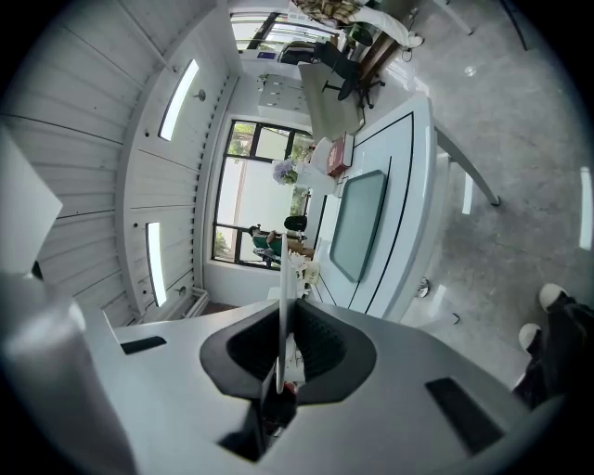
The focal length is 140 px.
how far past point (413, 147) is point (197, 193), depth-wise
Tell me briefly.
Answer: Around 2.43 m deeper.
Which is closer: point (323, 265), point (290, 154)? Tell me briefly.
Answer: Pretty sure it's point (323, 265).
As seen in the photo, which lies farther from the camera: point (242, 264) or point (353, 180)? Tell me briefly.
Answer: Point (242, 264), it's more distant.
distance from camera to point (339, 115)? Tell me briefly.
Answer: Depth: 1.93 m.
